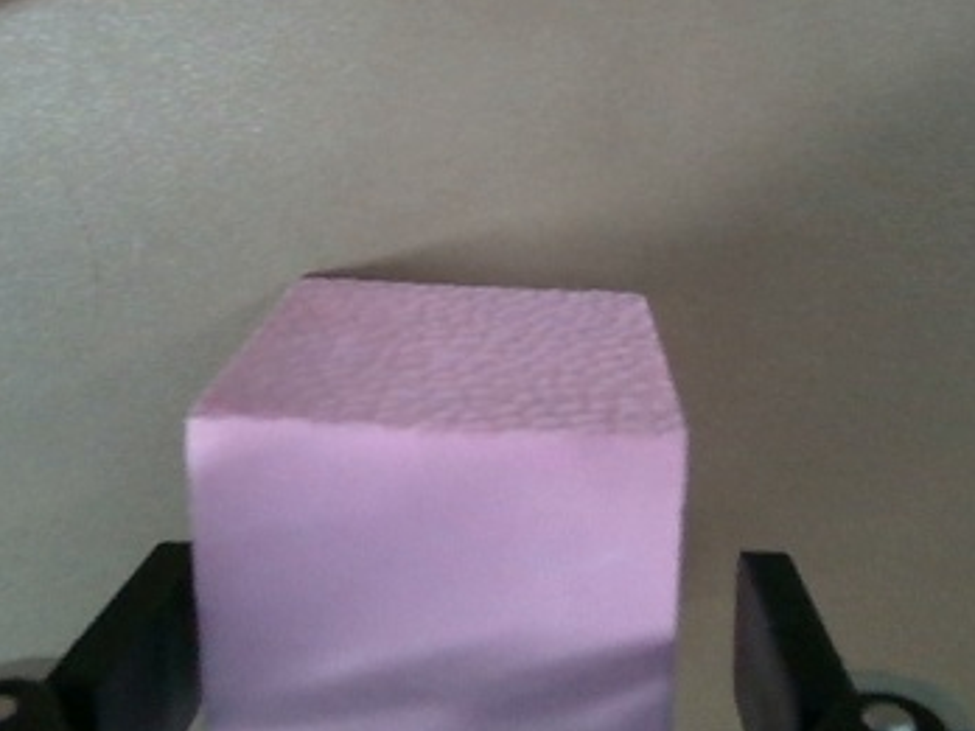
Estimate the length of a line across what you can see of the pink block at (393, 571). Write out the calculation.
True span: about 5.8 cm
Edge pixels: (198, 565), (677, 582)
Span in the image = sqrt((677 - 198)^2 + (582 - 565)^2) = 479 px
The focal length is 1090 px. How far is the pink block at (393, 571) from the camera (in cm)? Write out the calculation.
Distance = focal length * true span / span in the image = 1090 * 5.8 / 479 = 13.2 cm
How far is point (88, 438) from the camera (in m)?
0.194
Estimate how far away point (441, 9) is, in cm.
17.6
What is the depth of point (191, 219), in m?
0.184
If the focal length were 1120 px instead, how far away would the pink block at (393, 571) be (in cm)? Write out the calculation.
Distance = focal length * true span / span in the image = 1120 * 5.8 / 479 = 13.6 cm
